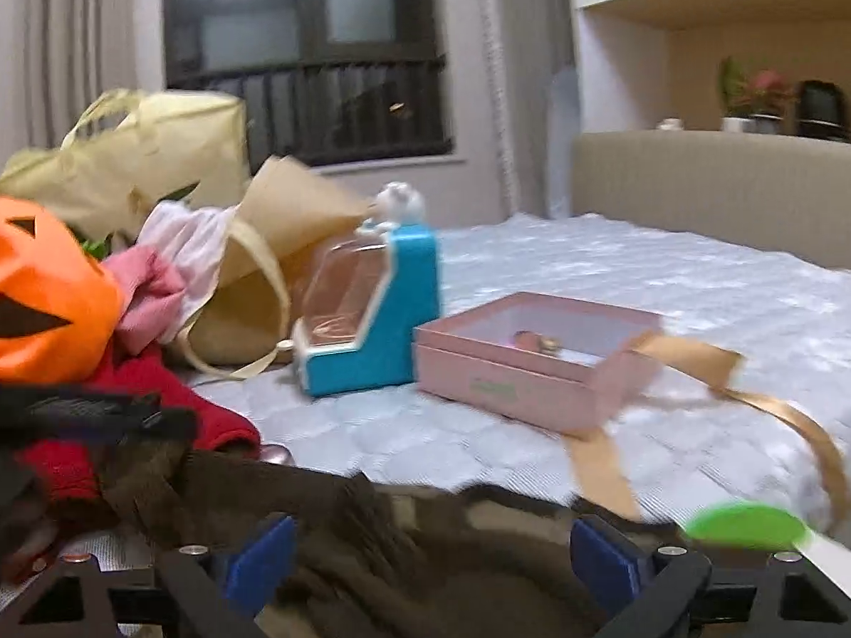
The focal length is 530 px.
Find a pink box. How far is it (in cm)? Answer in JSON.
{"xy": [468, 360], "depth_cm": 49.8}
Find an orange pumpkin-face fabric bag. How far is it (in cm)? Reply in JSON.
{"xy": [41, 308], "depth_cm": 37.0}
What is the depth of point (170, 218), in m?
0.64
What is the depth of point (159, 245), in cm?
62.8
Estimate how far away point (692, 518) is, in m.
0.33
